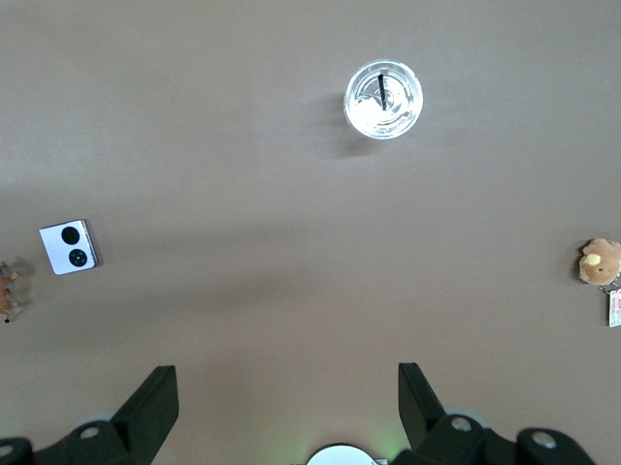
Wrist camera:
The image puts the surface at (170, 252) at a depth of 65.2 cm.
In camera coordinates, the surface at (106, 382) has a depth of 69.9 cm.
Measured from the camera, the surface at (234, 450) is 72.3 cm away.
